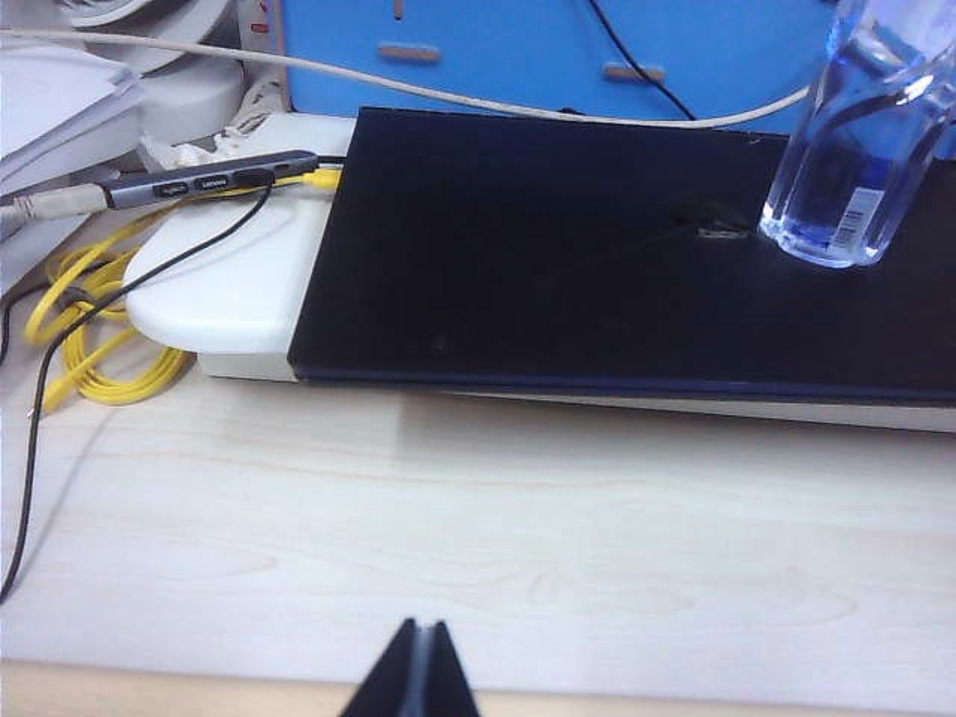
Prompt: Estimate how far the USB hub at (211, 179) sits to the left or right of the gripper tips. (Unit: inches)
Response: 5.2 left

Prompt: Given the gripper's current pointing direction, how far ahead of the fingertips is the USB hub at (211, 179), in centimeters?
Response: 27.2

